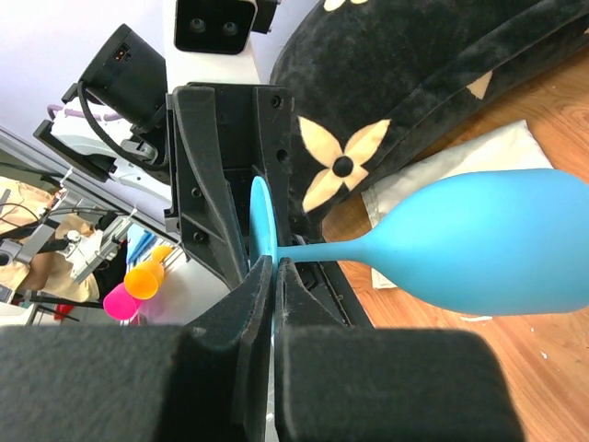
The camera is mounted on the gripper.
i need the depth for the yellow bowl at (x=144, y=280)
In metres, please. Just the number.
0.885
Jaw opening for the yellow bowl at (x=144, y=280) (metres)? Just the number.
0.103
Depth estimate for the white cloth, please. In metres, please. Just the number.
0.470
